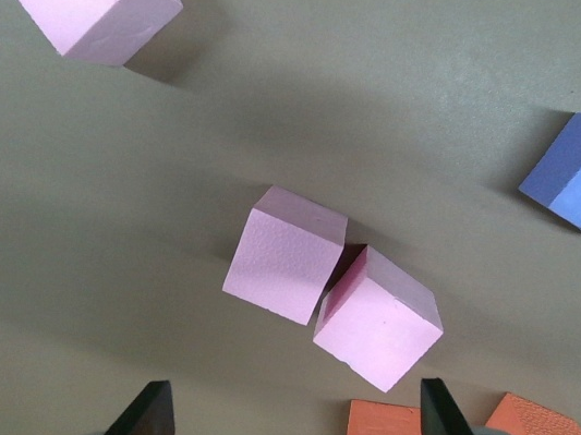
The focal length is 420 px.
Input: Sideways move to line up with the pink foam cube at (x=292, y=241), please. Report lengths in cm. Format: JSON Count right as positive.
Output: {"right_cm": -0.7}
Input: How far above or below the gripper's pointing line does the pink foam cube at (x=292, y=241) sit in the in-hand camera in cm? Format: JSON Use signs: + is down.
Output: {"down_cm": -4.3}
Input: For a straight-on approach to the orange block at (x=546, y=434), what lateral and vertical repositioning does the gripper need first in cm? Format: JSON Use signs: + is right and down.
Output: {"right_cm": 17.2, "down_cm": 10.1}
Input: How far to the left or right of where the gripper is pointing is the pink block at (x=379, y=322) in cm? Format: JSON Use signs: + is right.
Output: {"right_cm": 4.6}
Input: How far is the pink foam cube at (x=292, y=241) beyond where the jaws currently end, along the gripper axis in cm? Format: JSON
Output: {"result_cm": 9.3}
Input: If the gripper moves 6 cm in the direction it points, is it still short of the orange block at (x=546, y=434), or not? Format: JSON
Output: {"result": true}
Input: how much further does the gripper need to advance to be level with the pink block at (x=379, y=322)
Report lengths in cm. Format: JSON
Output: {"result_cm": 9.9}
